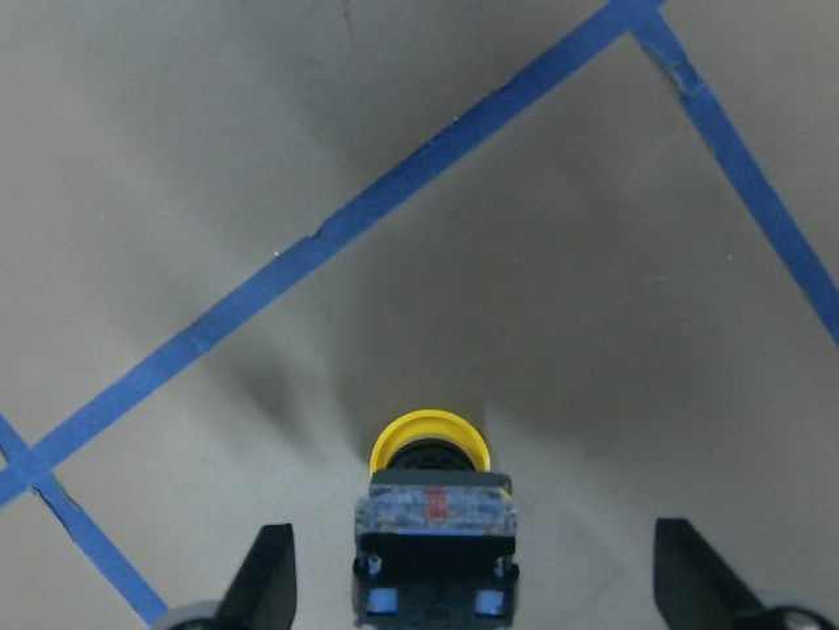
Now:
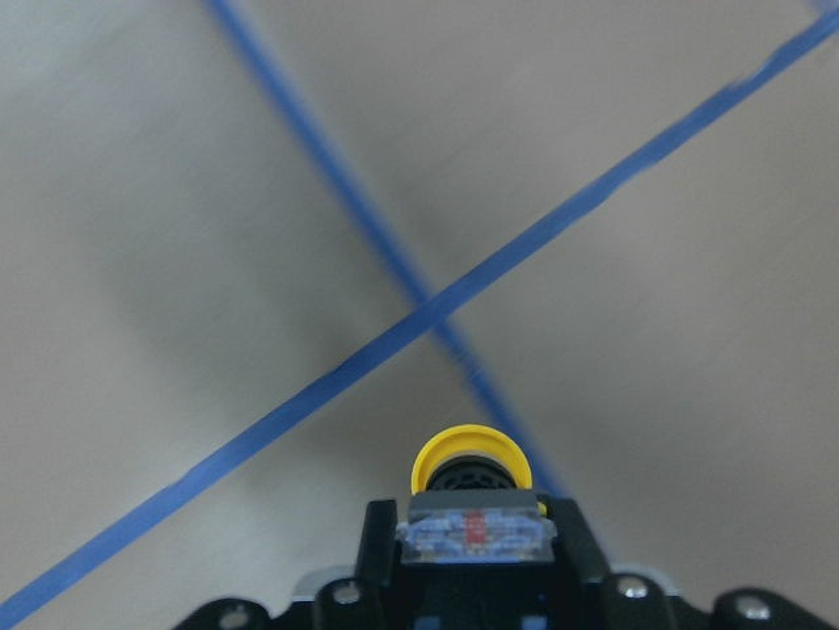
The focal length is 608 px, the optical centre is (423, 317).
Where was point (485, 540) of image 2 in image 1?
moved
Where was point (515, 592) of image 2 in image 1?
moved
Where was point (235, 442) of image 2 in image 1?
[375, 189]
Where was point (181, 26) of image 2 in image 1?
out of view
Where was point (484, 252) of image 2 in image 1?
out of view
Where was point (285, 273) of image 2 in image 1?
out of view
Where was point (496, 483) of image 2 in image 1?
moved
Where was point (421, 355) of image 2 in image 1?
[622, 65]
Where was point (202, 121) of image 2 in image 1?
out of view
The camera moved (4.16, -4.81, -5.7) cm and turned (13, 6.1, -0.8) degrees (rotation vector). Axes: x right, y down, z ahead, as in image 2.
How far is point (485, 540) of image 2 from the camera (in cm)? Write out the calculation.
Same point in image 1: it moved, so can't triangulate
Depth ≈ 13.4 cm
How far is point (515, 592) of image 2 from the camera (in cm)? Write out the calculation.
Same point in image 1: it moved, so can't triangulate
Depth ≈ 12.9 cm
